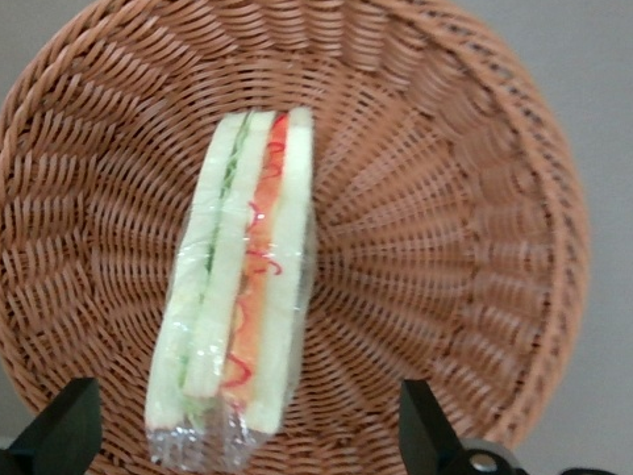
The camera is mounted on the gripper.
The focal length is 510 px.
Q: How far back from the lens is the basket near [459, 232]? Roughly is fine. Don't use digits.
A: Twenty-eight centimetres.
Q: How far back from the lens is the spot at pixel [559, 225]? Roughly is fine. Don't use digits.
A: Twenty-three centimetres.
Q: How far back from the lens is the sandwich near [242, 296]? Roughly is fine. Don't use digits.
A: Nineteen centimetres.
Q: How far back from the lens is the spot at pixel [38, 78]? Roughly is fine. Don't use digits.
A: Twenty-three centimetres.
Q: How far back from the lens is the spot at pixel [117, 403]? Roughly is fine. Don't use digits.
A: Twenty-nine centimetres.
Q: How far back from the lens is the spot at pixel [579, 305]? Roughly is fine. Don't use digits.
A: Twenty-four centimetres.
